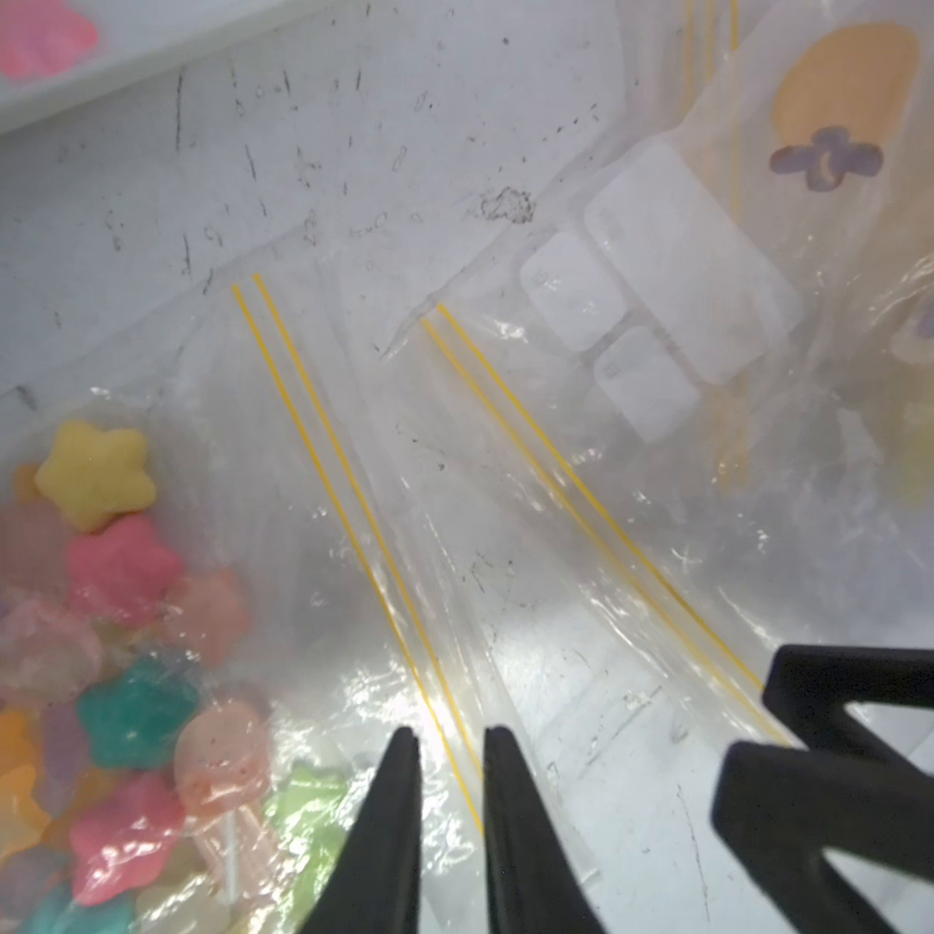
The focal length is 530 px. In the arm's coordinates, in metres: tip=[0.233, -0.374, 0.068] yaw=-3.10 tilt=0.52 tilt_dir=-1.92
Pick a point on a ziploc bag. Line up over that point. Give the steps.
Ziploc bag: at (75, 686)
Going straight down, the gripper lands at: (424, 661)
Offset right in the picture ≈ -0.081 m
Offset up in the picture ≈ 0.002 m
Picture right, in the arm's axes = (cos(yaw), sin(yaw)) = (cos(-3.10), sin(-3.10)) = (-0.999, -0.042)
Picture up, in the arm's axes = (-sin(yaw), cos(yaw)) = (0.042, -0.999)
Move = offset right * picture right + offset up * picture up = -0.081 * (-0.999, -0.042) + 0.002 * (0.042, -0.999) = (0.081, 0.001) m
Goal = tip + move = (0.233, -0.374) + (0.081, 0.001) = (0.314, -0.373) m
Length of the move = sqrt(0.081^2 + 0.001^2) = 0.081 m
Lined up to begin with (within 0.02 m)? 0.081 >= 0.02, so no
